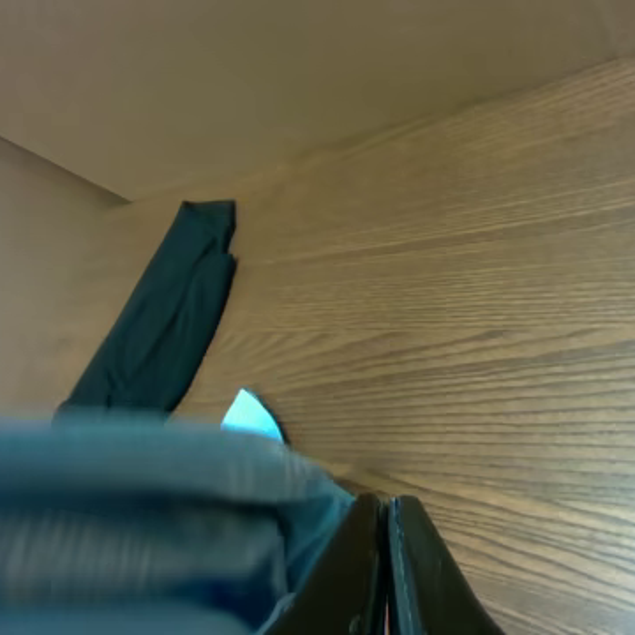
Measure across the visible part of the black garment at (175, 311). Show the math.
True span ≈ 28.0 cm
Edges: (119, 406), (234, 214)
Apparent span = √((234 − 119)² + (406 − 214)²) = 224 px
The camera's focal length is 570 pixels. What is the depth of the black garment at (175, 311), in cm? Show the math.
Distance from the camera = focal length × true span / apparent span = 570 × 28.0 / 224 = 71.2 cm
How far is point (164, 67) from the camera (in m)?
0.614
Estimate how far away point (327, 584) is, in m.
0.063
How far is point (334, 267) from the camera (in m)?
0.593
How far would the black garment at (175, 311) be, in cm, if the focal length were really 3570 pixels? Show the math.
Distance from the camera = focal length × true span / apparent span = 3570 × 28.0 / 224 = 446.2 cm
